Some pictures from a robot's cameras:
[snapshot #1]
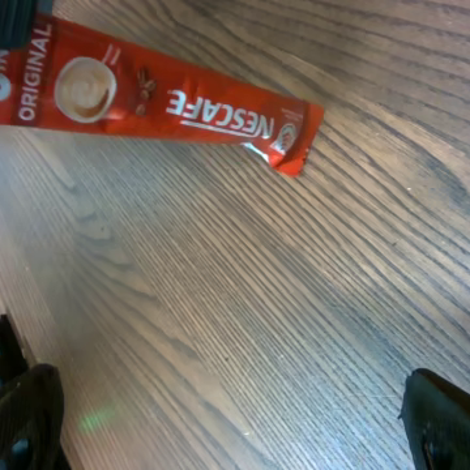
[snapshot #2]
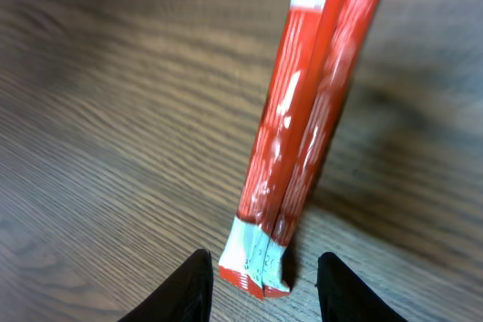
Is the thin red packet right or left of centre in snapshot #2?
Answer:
Right
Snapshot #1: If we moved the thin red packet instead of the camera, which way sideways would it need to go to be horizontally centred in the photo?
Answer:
Right
